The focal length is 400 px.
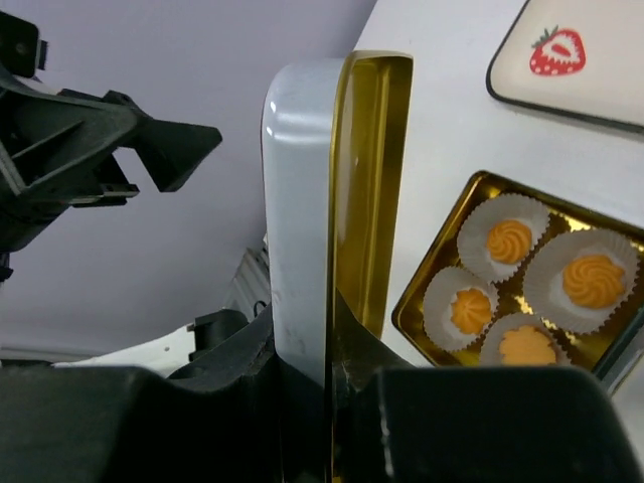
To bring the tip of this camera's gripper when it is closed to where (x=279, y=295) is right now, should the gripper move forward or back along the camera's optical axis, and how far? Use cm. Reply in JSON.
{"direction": "back", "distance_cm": 6.5}

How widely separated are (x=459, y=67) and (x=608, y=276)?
319 mm

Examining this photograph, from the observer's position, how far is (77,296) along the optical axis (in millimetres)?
734

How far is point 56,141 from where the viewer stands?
243 mm

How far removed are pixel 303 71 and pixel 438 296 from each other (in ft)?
1.134

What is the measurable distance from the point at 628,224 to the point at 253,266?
24.91 inches

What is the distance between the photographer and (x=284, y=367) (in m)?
0.090

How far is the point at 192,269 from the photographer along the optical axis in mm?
804

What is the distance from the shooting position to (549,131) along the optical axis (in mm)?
370

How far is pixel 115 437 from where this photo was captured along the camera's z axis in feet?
0.101

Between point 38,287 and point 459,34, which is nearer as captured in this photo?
point 459,34

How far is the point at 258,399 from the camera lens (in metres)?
0.066

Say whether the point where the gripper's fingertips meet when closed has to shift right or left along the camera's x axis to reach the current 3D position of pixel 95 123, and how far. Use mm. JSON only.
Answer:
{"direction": "left", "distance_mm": 133}

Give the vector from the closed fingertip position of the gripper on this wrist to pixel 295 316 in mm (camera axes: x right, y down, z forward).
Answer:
(-1, -4, -64)

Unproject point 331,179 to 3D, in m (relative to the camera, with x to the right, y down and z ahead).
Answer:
(0.001, -0.012, 0.073)

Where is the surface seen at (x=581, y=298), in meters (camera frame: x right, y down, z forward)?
(0.194, 0.041, 0.296)

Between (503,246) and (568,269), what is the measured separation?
0.195 ft

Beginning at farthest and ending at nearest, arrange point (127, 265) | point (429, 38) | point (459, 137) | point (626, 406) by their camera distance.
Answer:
point (127, 265)
point (429, 38)
point (459, 137)
point (626, 406)

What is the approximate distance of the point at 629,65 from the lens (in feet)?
1.075

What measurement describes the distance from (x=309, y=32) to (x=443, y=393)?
2.479 feet

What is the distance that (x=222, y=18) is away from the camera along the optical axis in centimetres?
62.5

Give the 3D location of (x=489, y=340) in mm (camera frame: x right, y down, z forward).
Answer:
(140, 81, 333)

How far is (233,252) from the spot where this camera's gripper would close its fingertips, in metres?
0.698

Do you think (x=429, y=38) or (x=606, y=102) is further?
(x=429, y=38)

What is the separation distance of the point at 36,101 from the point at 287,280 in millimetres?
254

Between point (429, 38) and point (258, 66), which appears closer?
point (429, 38)

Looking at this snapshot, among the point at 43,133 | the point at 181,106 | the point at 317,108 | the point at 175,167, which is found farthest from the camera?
the point at 181,106
